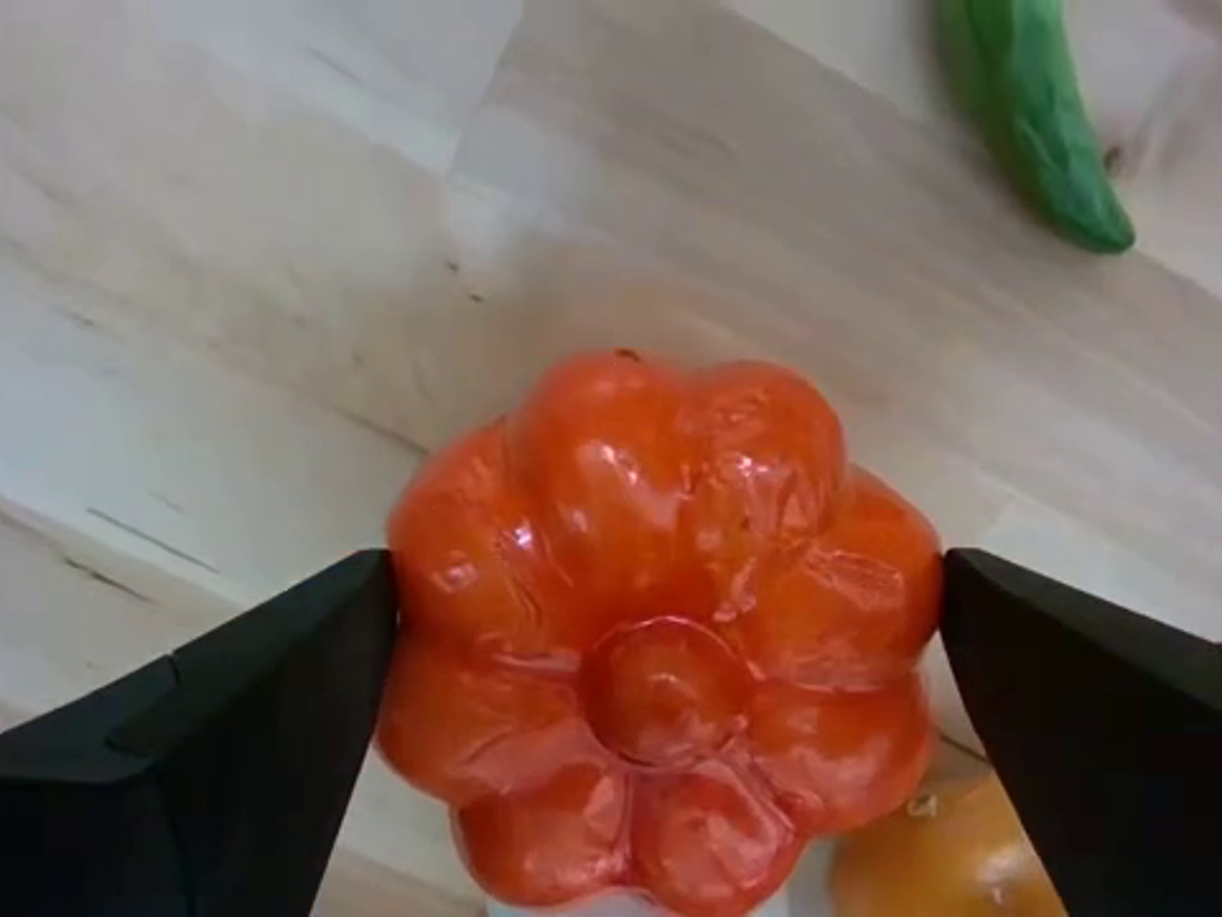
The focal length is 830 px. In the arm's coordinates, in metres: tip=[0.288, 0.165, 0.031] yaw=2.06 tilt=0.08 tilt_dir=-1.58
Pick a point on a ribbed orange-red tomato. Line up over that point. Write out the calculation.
Ribbed orange-red tomato: at (655, 714)
Going straight down, the gripper lands at: (689, 593)
Gap right in the image ≈ -0.004 m
Gap up in the image ≈ -0.005 m
Image right, in the arm's axes = (cos(yaw), sin(yaw)) = (cos(2.06), sin(2.06)) = (-0.470, 0.883)
Image up, in the arm's axes = (-sin(yaw), cos(yaw)) = (-0.883, -0.470)
Move = gap right · image right + gap up · image up = -0.004 · (-0.470, 0.883) + (-0.005) · (-0.883, -0.470) = (0.006, -0.001) m
Goal = tip + move = (0.288, 0.165) + (0.006, -0.001) = (0.294, 0.164) m
Length of the move = √(0.006² + (-0.001)²) = 0.006 m
Lined up already (within 0.02 m)? 0.006 < 0.02, so yes
